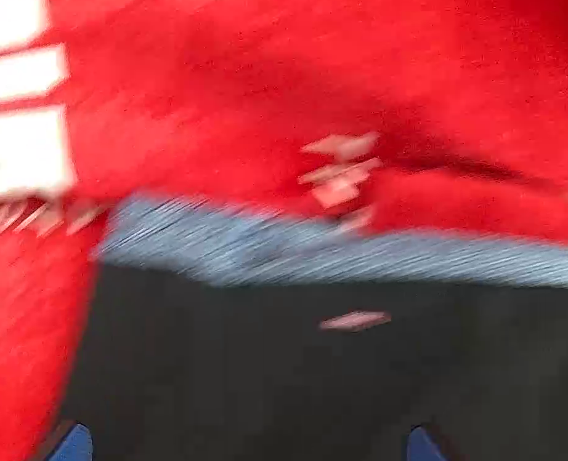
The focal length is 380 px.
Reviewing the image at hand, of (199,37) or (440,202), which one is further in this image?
(440,202)

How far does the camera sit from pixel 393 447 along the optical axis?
0.498ft

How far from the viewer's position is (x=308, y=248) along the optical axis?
0.204m

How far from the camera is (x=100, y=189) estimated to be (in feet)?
0.745

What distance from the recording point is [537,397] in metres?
0.159

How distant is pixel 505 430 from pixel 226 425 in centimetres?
14.5

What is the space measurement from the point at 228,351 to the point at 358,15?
192 mm

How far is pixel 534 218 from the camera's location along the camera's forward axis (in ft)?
0.763

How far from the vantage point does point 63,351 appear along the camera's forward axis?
18.2 centimetres

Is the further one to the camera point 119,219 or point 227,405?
point 119,219

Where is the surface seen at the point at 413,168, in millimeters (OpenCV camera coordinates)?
(86, -44, 244)

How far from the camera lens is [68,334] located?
7.41 inches

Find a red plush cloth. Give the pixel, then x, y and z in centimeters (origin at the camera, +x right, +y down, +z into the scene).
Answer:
[244, 47], at (-1.9, -10.3, 19.4)

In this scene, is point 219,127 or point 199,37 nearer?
point 199,37

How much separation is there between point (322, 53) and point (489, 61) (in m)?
0.098

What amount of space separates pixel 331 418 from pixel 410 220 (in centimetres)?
13.2

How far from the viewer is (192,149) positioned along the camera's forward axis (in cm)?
23.3

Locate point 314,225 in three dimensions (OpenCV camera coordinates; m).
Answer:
(0.017, -0.003, 0.211)
